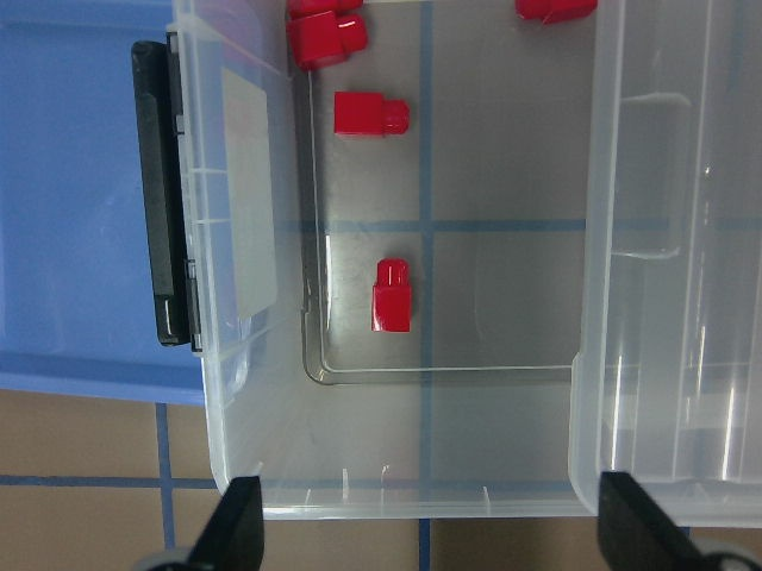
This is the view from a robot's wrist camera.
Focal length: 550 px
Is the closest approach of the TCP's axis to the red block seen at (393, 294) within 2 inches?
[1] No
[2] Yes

2

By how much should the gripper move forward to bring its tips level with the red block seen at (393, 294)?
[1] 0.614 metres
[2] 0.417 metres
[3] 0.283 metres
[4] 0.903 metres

3

